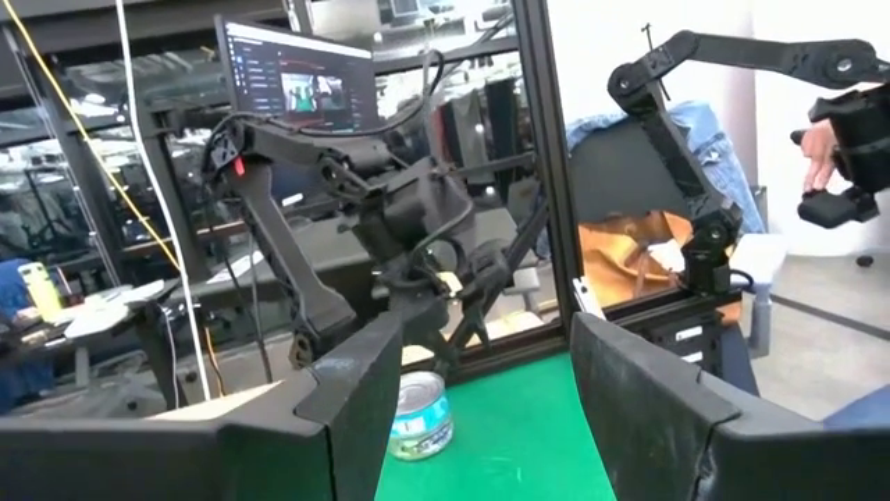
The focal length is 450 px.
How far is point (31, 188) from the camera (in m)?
2.86
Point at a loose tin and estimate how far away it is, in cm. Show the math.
Position in the image: (416, 416)
Edge pixels: (421, 372), (421, 458)
Size in pixels = 458 - 372 = 86 px
Physical size ≈ 9.7 cm
Depth = focal length * physical size / size in pixels = 450 * 9.7 / 86 = 50.8 cm
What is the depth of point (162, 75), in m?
2.96
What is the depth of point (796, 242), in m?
2.64
